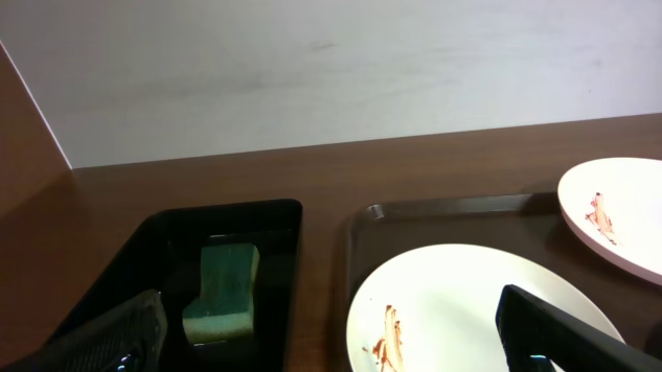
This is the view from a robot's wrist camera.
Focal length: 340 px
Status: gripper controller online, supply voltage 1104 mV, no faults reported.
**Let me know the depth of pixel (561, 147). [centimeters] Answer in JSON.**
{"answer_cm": 51.8}

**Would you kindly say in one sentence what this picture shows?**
The picture shows a gripper's view of a brown surface with a black container holding a green item on the left and two white plates with a dark tray on the right.

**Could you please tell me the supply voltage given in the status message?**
The supply voltage is 1104 mV.

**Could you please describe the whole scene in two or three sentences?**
A brown wooden surface stands against a pale wall, with a black container on the left holding a green and yellowish sponge-like item. On the right, two white plates with small brownish marks or pieces on them are at a dark tray. Dark gripper fingers show at the lower left and lower right edges.

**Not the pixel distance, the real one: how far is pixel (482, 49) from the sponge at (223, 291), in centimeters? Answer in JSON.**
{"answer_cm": 52.3}

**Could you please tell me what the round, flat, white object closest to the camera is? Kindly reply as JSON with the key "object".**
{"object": "plate"}

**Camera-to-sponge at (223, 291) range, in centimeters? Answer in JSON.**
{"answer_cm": 29.9}

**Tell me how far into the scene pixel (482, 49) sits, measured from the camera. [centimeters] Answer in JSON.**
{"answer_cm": 54.4}

